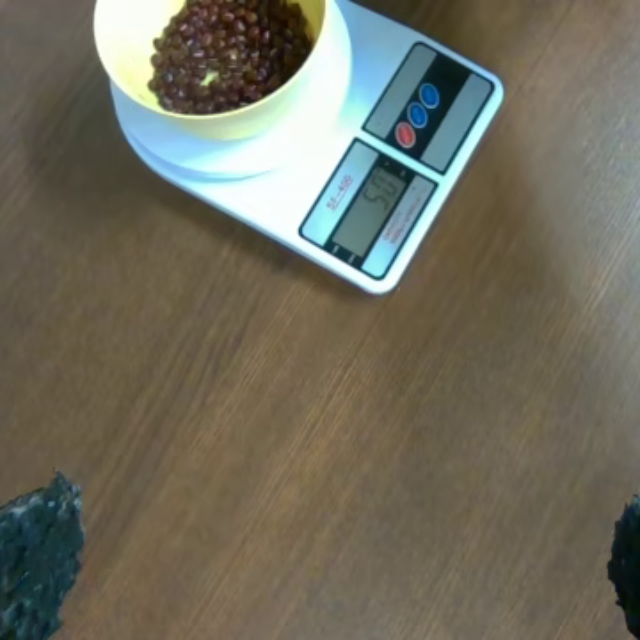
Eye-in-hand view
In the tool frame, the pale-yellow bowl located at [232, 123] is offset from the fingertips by 6.2 centimeters to the left, 3.4 centimeters up and 23.3 centimeters forward.
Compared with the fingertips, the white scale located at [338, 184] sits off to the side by 1.0 centimeters to the left.
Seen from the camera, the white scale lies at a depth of 33.1 centimeters.
